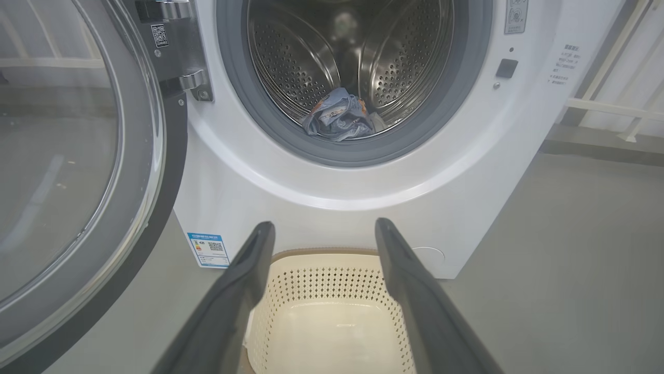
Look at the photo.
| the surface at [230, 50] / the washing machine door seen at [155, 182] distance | 0.185m. |
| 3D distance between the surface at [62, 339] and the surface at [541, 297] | 0.778m. |
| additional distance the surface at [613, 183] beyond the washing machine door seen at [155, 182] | 0.732m. |
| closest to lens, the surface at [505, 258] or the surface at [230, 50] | The surface at [230, 50]. |
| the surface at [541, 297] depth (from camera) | 0.532m. |
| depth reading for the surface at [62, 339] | 0.211m. |
